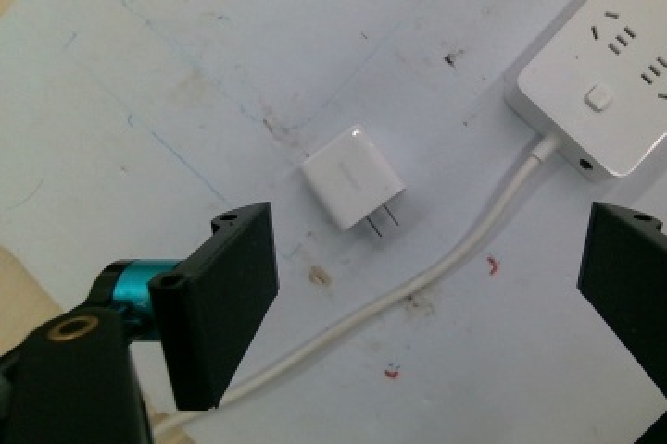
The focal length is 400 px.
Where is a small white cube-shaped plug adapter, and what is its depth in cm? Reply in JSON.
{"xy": [354, 176], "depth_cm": 24.4}
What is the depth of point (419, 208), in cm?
26.0
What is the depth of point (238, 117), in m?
0.267
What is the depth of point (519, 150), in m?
0.257
